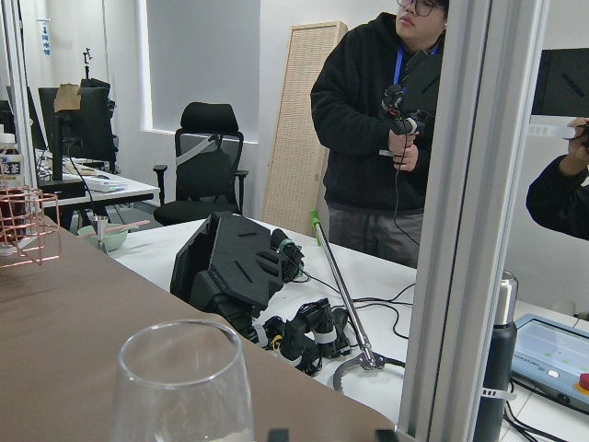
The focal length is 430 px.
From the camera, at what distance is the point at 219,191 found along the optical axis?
3.201 m

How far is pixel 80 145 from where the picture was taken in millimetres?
1972

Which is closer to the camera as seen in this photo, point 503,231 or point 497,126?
point 497,126

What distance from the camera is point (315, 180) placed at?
264.7 cm

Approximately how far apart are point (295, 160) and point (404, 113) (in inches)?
67.32

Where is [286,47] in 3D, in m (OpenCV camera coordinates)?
(-0.061, -1.171, 2.894)

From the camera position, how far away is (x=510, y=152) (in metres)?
0.305

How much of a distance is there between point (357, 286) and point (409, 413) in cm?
65.7

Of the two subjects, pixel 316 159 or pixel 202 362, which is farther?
pixel 316 159

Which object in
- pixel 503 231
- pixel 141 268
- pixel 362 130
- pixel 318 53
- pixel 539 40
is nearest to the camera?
pixel 539 40

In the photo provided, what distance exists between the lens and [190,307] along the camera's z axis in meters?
0.697

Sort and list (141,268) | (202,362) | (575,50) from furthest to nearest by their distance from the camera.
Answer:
(141,268) > (575,50) > (202,362)

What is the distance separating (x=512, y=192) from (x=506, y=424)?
0.440m

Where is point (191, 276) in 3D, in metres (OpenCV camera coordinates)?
(-0.200, 0.110, 0.819)

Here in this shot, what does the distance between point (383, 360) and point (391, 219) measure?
72.1 cm

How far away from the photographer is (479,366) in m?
0.361

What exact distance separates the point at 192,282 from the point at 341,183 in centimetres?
73.1

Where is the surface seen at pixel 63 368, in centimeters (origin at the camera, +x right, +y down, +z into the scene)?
(-28.7, 18.5, 52.5)

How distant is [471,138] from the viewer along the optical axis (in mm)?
325

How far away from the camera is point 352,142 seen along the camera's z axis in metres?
1.260

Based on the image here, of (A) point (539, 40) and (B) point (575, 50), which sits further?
(B) point (575, 50)

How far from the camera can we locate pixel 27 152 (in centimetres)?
112.7

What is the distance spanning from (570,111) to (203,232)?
2.499 feet
